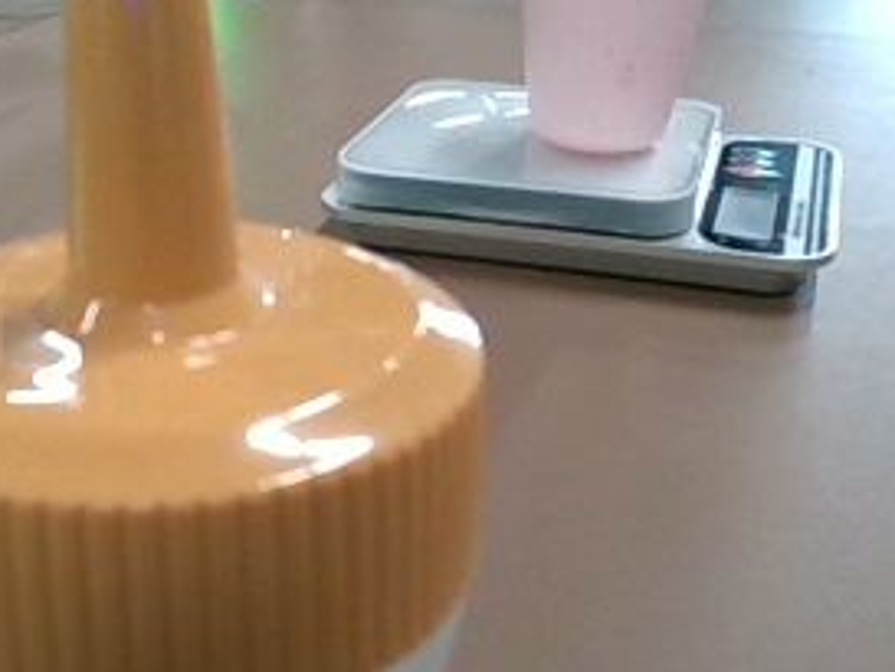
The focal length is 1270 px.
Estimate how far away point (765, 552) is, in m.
0.34
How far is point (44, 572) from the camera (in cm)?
7.7
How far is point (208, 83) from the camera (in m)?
0.09
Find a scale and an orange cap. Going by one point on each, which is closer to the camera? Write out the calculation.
Scale: pixel (450, 178), depth ~ 50.3 cm
Orange cap: pixel (159, 457), depth ~ 7.8 cm
Comparison: 7.8 < 50.3
Answer: orange cap
